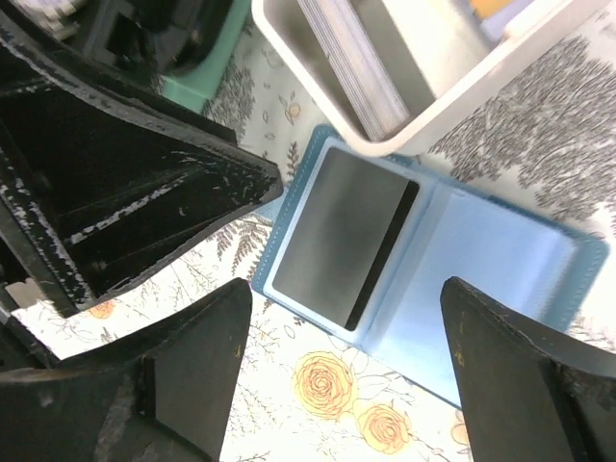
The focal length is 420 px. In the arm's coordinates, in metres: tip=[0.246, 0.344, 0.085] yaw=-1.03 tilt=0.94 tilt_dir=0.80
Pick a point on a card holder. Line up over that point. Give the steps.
Card holder: at (384, 228)
Going straight down, the gripper lands at: (390, 273)
Error right in the picture ≈ -0.003 m
Error up in the picture ≈ 0.024 m
Picture right, in the arm's axes = (cos(yaw), sin(yaw)) = (cos(-1.03), sin(-1.03)) = (0.515, -0.857)
Picture up, in the arm's axes = (-sin(yaw), cos(yaw)) = (0.857, 0.515)
Move = error right × picture right + error up × picture up = -0.003 × (0.515, -0.857) + 0.024 × (0.857, 0.515) = (0.019, 0.015) m
Goal = tip + move = (0.246, 0.344) + (0.019, 0.015) = (0.265, 0.359) m
Distance to move = √(0.019² + 0.015²) = 0.024 m
Already lined up (within 0.02 m)? 0.024 ≥ 0.02, so no
